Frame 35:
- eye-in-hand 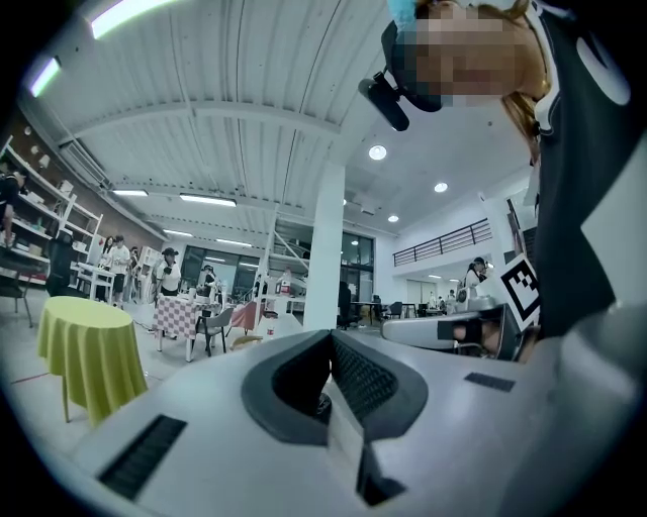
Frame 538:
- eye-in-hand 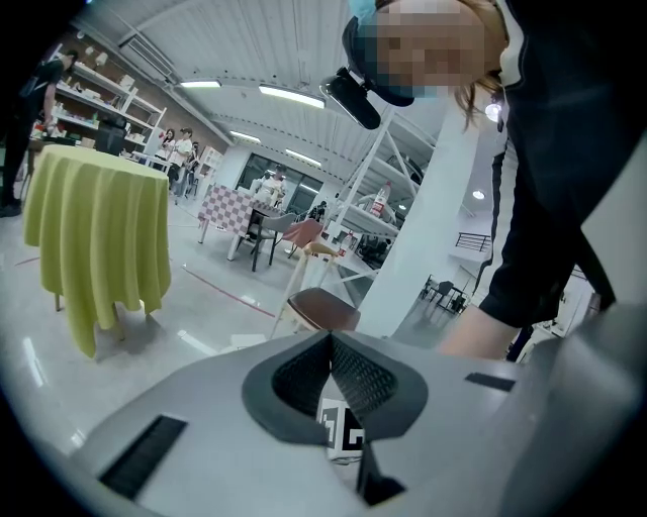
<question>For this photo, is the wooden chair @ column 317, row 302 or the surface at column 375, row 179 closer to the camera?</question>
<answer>The closer one is the wooden chair @ column 317, row 302.</answer>
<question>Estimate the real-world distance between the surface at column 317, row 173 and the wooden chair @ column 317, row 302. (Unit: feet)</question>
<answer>I get 15.6 feet.</answer>
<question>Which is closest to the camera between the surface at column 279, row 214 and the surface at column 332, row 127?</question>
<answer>It looks like the surface at column 279, row 214 is nearer.</answer>
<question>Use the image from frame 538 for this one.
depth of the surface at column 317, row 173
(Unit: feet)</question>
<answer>It's 15.0 feet away.</answer>
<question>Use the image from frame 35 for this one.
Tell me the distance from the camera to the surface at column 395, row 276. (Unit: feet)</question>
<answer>The depth is 25.5 feet.</answer>
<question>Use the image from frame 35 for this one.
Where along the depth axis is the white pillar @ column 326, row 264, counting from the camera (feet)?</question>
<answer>The camera is 4.7 feet from the white pillar @ column 326, row 264.</answer>
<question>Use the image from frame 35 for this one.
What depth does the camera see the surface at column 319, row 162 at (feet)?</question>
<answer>Its depth is about 6.8 feet.</answer>
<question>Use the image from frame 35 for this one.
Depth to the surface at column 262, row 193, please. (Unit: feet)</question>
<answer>Around 9.2 feet.</answer>
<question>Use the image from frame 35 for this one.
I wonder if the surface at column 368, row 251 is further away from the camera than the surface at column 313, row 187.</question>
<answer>yes</answer>
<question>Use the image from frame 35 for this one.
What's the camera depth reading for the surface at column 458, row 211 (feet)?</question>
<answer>About 16.8 feet from the camera.</answer>
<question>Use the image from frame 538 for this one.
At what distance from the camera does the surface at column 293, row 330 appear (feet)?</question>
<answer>Depth: 3.6 feet.</answer>
